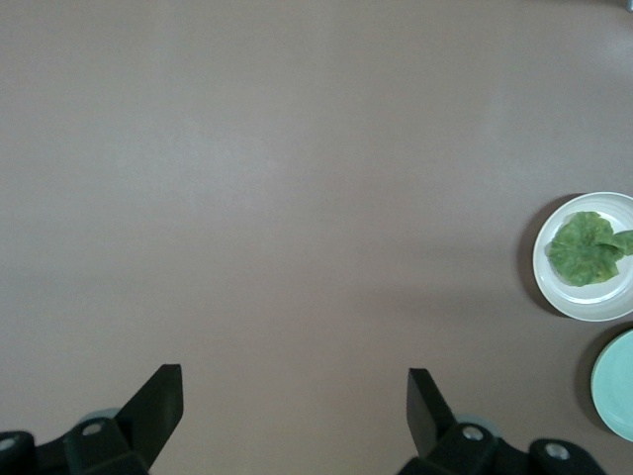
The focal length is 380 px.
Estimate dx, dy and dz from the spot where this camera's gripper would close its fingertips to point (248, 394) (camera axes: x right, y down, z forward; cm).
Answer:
(-10.8, 19.3, 47.4)

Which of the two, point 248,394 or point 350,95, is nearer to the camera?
point 350,95

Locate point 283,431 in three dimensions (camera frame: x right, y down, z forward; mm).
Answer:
(-61, 320, 643)

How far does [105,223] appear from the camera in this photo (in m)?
0.616

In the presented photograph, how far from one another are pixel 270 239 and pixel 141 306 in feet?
0.791

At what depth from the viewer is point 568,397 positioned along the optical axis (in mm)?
623

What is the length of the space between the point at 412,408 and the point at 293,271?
481 mm

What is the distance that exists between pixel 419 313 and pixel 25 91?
71.8 cm

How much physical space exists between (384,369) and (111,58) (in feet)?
2.152

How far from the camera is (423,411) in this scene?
0.408ft

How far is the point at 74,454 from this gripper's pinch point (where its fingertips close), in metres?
0.087

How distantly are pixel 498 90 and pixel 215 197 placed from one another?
0.468 m

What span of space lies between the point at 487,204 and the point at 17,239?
76.0 cm

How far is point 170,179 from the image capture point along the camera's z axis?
1.991 ft

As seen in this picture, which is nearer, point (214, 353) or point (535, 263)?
point (535, 263)

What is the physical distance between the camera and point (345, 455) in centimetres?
64.3

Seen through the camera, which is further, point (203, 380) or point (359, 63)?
point (203, 380)

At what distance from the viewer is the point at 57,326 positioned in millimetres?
635

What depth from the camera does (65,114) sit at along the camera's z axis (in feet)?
1.971

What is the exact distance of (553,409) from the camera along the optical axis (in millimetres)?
625

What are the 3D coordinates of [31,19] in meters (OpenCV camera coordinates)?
(-0.444, -0.342, 0.588)

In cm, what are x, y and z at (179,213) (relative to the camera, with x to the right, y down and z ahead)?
(-22.4, -4.6, 61.2)

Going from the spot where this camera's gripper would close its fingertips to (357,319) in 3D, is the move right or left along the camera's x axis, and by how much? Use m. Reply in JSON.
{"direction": "right", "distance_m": 0.072}

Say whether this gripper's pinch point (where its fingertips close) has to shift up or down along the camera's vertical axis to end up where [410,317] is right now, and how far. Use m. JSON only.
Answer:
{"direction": "down", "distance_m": 0.059}

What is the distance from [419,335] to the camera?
621 millimetres
